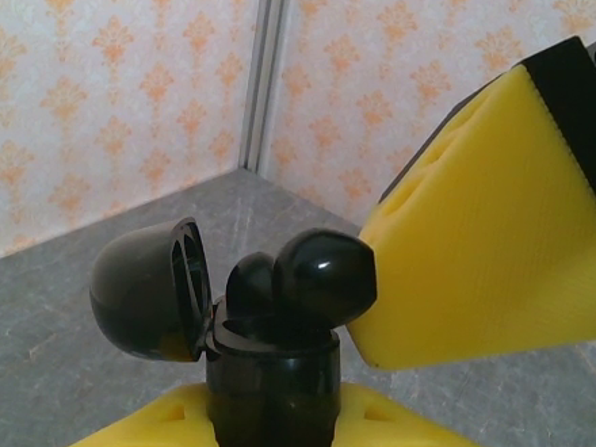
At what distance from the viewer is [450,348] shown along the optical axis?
0.305 ft

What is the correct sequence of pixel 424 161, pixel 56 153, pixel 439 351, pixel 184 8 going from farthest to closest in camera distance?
pixel 184 8, pixel 56 153, pixel 424 161, pixel 439 351

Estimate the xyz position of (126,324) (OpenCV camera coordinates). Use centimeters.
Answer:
(-2.3, 1.4, 7.2)

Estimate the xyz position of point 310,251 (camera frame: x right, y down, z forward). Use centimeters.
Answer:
(0.2, 0.4, 7.8)

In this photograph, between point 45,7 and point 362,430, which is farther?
point 45,7

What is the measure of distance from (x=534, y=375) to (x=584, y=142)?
552 mm

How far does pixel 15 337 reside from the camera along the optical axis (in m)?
0.495

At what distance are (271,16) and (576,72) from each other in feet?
2.480

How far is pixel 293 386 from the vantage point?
0.232ft

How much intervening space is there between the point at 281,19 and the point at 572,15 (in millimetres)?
396

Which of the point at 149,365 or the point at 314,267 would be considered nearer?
the point at 314,267

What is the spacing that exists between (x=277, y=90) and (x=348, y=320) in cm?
82.1

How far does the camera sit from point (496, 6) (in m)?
0.644

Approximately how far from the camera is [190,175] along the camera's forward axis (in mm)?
844

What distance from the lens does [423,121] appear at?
2.450ft

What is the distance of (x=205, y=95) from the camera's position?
0.798 meters

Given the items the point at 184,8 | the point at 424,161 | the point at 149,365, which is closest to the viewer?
the point at 424,161

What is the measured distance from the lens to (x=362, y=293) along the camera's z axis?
8.0 cm

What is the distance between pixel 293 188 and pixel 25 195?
440 mm

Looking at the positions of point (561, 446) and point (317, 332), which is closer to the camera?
point (317, 332)

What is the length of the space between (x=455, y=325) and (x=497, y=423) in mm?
488

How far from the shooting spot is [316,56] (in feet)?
2.650

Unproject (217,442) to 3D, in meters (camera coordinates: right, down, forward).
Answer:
(-0.011, 0.031, 0.074)
